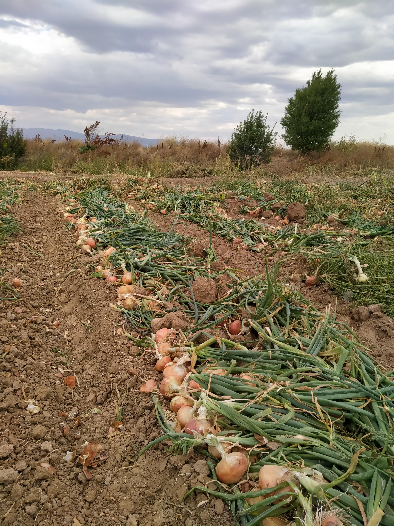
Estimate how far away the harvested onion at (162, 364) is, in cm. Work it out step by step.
Edge pixels: (168, 356), (156, 370)
Real size ≈ 12.1 cm
Size in pixels = √((168 − 156)² + (370 − 356)²) = 18 px
Focal length ≈ 320 px
Distance = focal length × real size / size in pixels = 320 × 12.1 / 18 = 215.1 cm
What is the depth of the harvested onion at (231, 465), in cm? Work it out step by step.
Edge pixels: (232, 452), (231, 483)
Real size ≈ 13.5 cm
Size in pixels = √((232 − 231)² + (483 − 452)²) = 31 px
Distance = focal length × real size / size in pixels = 320 × 13.5 / 31 = 139.4 cm
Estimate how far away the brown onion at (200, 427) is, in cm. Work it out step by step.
Edge pixels: (184, 425), (212, 425)
Real size ≈ 13.5 cm
Size in pixels = 212 − 184 = 28 px
Distance = focal length × real size / size in pixels = 320 × 13.5 / 28 = 154.3 cm
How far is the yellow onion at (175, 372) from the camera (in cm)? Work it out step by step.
Edge pixels: (164, 368), (186, 375)
Real size ≈ 14.0 cm
Size in pixels = √((186 − 164)² + (375 − 368)²) = 23 px
Distance = focal length × real size / size in pixels = 320 × 14.0 / 23 = 194.8 cm
